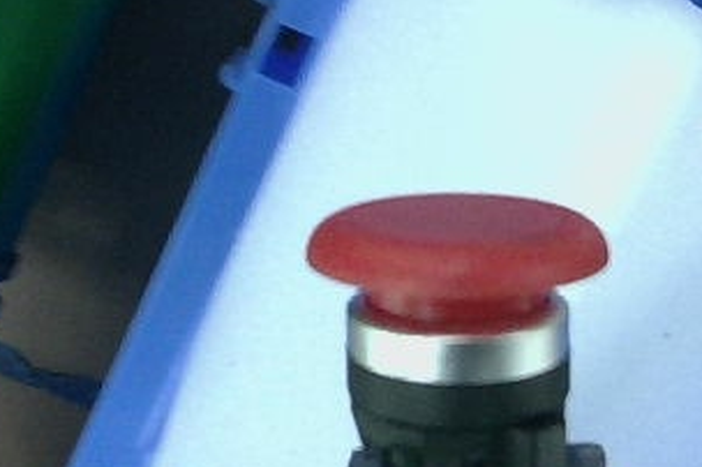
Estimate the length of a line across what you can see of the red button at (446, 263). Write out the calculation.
Real size ≈ 4.4 cm
Endpoints: (312, 263), (603, 263)
Size in pixels = 603 − 312 = 291 px
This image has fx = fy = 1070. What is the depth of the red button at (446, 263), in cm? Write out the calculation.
Distance = focal length × real size / size in pixels = 1070 × 4.4 / 291 = 16.2 cm
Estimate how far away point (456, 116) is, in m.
0.311
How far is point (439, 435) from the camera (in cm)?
14.9
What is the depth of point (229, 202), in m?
0.201
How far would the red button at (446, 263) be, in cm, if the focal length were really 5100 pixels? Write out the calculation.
Distance = focal length × real size / size in pixels = 5100 × 4.4 / 291 = 77.1 cm
